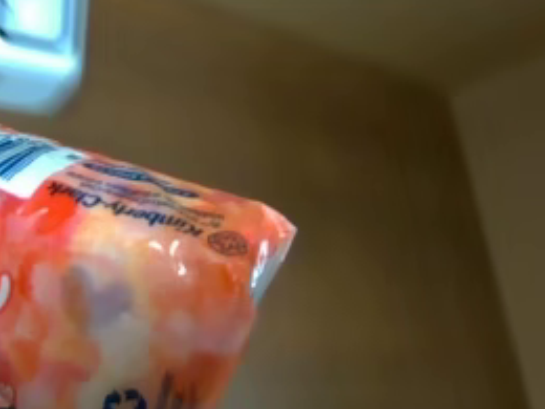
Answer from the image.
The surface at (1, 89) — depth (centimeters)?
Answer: 50.5 centimeters
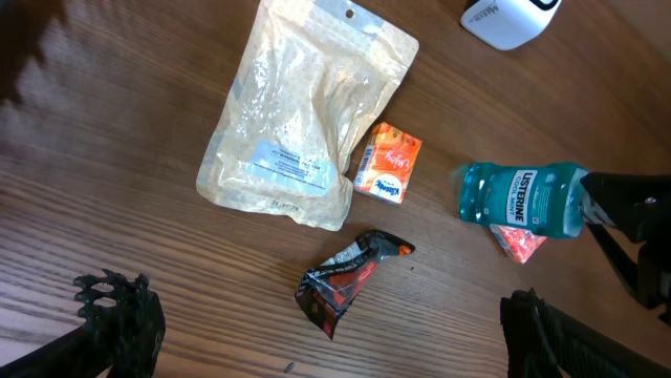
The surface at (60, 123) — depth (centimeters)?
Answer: 27.0 centimeters
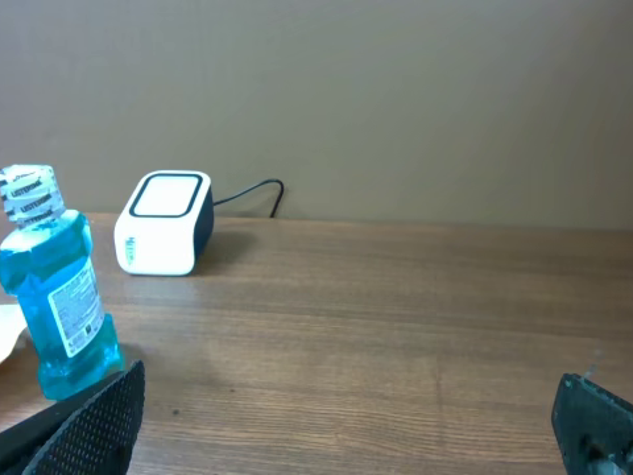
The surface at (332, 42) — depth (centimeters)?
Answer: 53.7 centimeters
